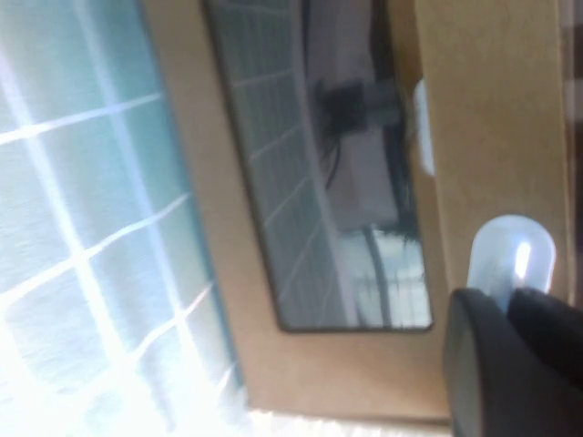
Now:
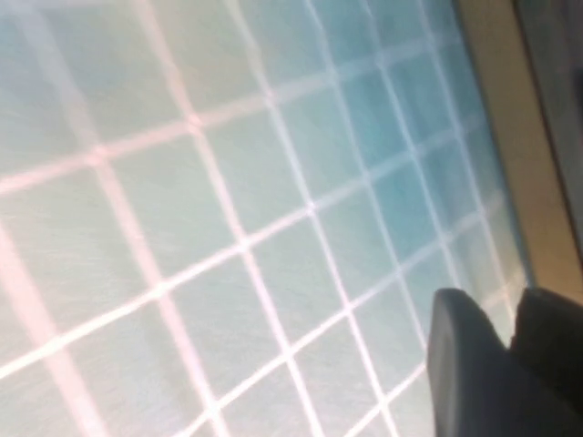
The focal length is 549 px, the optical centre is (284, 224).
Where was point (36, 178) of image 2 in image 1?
out of view
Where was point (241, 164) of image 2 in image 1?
out of view
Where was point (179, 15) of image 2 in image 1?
out of view
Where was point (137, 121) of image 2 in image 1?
out of view
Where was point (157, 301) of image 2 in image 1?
out of view
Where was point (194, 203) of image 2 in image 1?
out of view
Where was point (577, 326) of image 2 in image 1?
on the gripper
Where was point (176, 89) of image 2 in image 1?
out of view
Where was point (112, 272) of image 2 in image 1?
out of view
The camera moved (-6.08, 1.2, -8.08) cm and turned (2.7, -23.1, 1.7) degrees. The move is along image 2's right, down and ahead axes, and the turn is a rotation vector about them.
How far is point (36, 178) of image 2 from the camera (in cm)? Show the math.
In image 1: out of view, so can't triangulate
Depth by eye ≈ 18.2 cm
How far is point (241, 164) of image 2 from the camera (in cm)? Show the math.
In image 1: out of view, so can't triangulate
Depth by eye ≈ 23.3 cm
